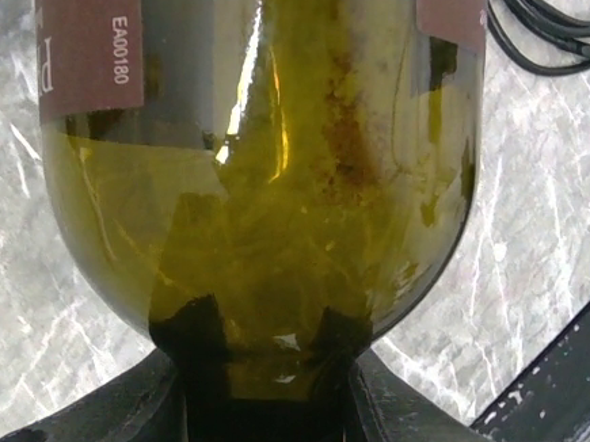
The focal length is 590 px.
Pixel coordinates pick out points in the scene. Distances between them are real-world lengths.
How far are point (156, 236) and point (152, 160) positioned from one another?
10 mm

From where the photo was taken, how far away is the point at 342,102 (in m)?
0.075

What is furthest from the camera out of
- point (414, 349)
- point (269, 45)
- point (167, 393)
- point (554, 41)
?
point (554, 41)

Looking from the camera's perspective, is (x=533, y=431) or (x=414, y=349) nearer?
(x=414, y=349)

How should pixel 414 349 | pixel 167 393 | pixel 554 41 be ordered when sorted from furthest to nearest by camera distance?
pixel 554 41, pixel 414 349, pixel 167 393

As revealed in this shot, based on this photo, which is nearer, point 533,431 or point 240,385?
point 240,385

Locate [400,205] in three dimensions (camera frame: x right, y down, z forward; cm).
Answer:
(1.5, -0.2, 8.4)

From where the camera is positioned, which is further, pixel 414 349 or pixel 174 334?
pixel 414 349

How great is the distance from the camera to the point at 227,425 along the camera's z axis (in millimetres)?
92

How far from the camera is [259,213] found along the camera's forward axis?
7.6 centimetres

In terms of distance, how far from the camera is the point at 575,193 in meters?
0.368

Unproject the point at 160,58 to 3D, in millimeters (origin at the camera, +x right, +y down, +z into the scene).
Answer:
(-16, -20, 73)

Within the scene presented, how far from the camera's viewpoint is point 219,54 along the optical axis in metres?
0.072

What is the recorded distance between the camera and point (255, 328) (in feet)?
0.273

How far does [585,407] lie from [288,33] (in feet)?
1.263

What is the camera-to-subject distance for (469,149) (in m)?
0.096

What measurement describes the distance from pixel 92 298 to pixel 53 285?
1.8 centimetres

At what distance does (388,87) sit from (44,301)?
0.727 feet

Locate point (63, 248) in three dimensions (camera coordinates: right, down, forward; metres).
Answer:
(-0.102, 0.012, 0.258)

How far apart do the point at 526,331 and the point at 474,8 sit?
1.004 feet

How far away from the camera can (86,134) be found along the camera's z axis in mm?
79

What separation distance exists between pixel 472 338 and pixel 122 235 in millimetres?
298

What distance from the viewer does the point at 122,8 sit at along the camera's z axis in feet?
0.243
